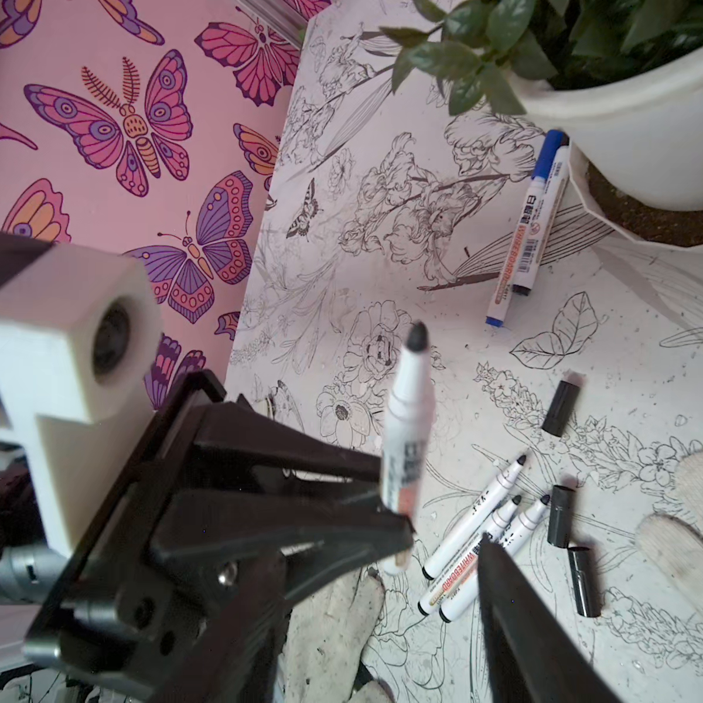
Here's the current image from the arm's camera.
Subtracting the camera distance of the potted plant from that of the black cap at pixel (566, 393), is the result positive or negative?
Positive.
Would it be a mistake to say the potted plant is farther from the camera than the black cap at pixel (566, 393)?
Yes.
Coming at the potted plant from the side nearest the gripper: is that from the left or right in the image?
Left.
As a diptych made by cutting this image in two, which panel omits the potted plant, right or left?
Left.
